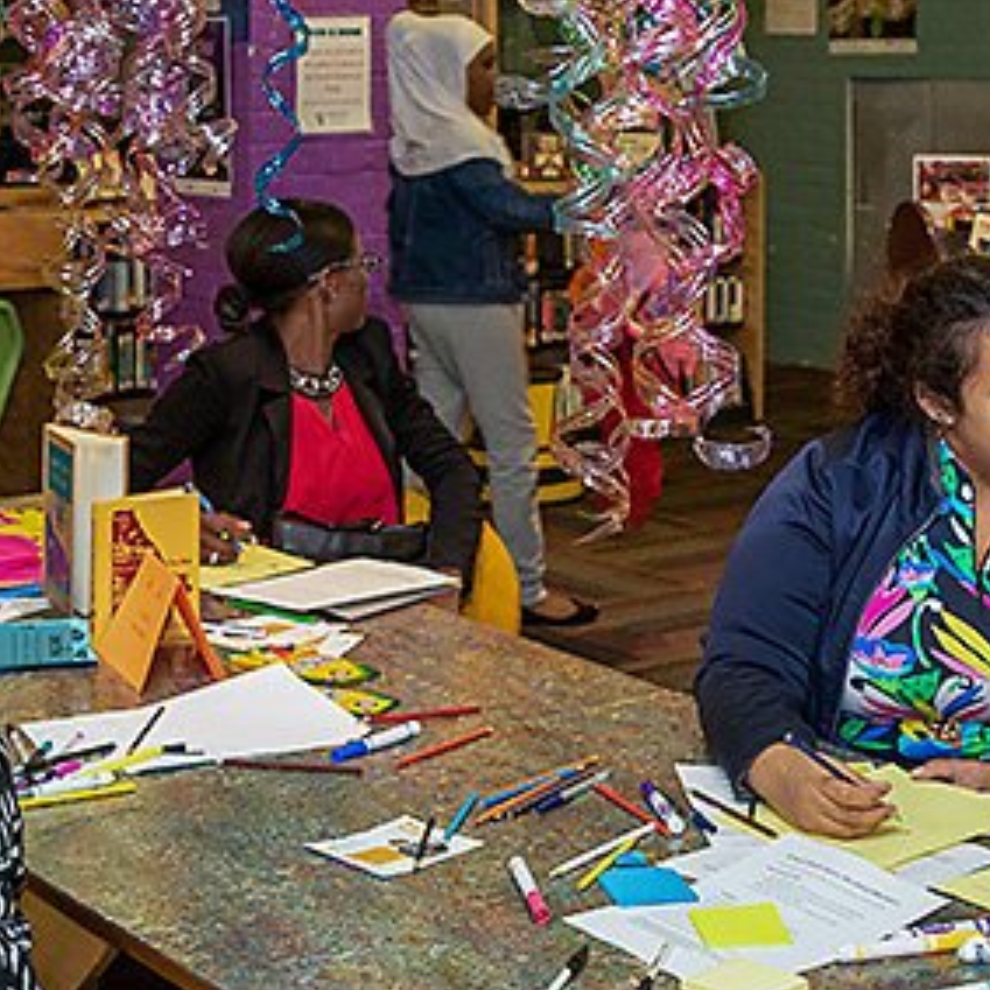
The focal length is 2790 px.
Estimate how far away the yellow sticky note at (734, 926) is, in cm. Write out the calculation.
Opposite edges: (694, 930), (785, 923)
Real size across the view ≈ 8.6 cm
Size in the image = √((785 − 694)² + (930 − 923)²) = 91 px
Distance = focal length × real size ÷ size in the image = 2790 × 8.6 ÷ 91 = 263.7 cm
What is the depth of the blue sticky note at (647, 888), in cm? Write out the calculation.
Opposite edges: (599, 888), (689, 883)
Real size across the view ≈ 8.9 cm
Size in the image = √((689 − 599)² + (888 − 883)²) = 90 px
Distance = focal length × real size ÷ size in the image = 2790 × 8.9 ÷ 90 = 275.9 cm
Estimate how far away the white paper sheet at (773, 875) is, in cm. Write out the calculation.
Opposite edges: (588, 936), (920, 886)
Real size across the view ≈ 32.3 cm
Size in the image = √((920 − 588)² + (936 − 886)²) = 336 px
Distance = focal length × real size ÷ size in the image = 2790 × 32.3 ÷ 336 = 268.2 cm
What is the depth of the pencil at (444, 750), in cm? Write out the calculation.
Opposite edges: (395, 766), (493, 729)
Real size across the view ≈ 12.3 cm
Size in the image = √((493 − 395)² + (766 − 729)²) = 105 px
Distance = focal length × real size ÷ size in the image = 2790 × 12.3 ÷ 105 = 326.8 cm
